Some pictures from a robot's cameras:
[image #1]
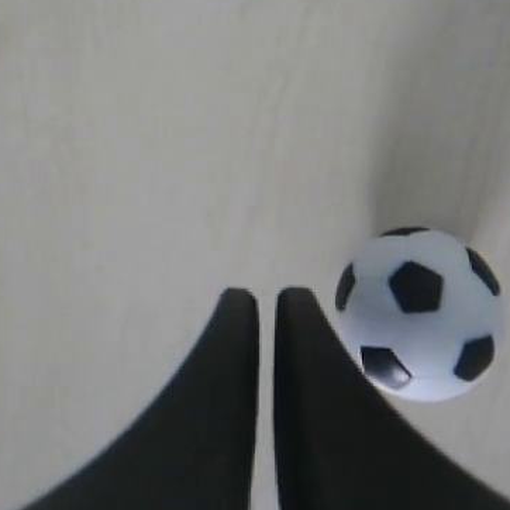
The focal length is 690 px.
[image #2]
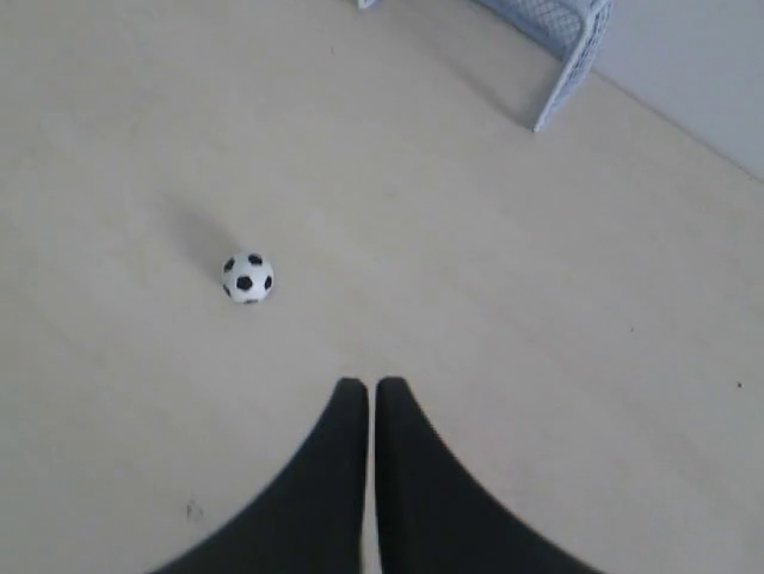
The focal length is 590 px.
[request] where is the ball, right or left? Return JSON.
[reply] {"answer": "left"}
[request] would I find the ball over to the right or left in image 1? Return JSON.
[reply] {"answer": "right"}
